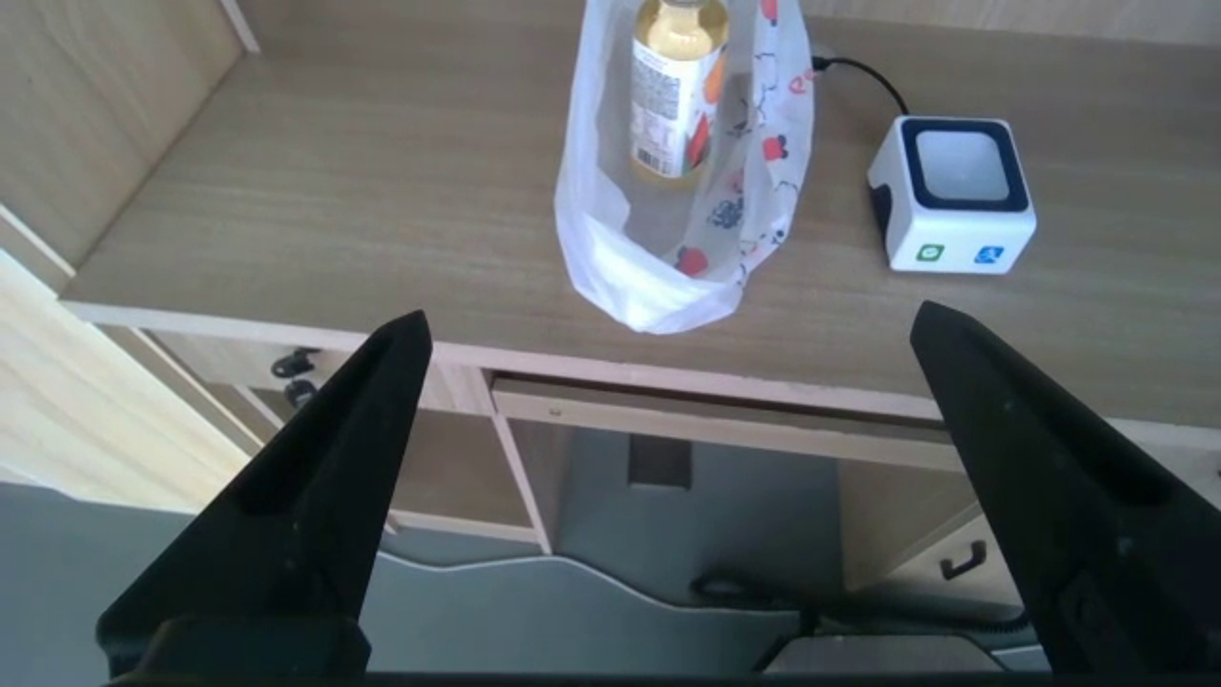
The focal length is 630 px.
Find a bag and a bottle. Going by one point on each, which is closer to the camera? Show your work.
Bag: at (701, 241), depth ≈ 50.8 cm
Bottle: at (680, 37), depth ≈ 43.9 cm
Compare the depths: 43.9 < 50.8
Closer to the camera: bottle
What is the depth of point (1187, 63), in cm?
67.1
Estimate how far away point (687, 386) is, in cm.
46.3
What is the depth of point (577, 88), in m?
0.441
